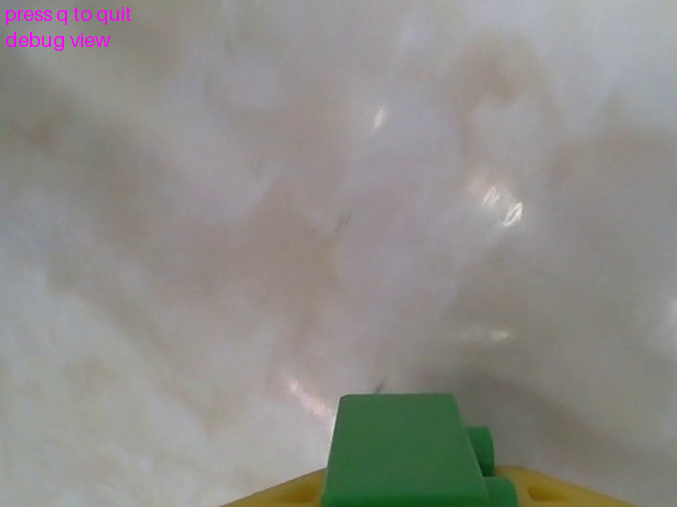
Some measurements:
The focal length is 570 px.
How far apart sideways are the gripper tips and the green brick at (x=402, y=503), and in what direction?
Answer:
2 mm to the left
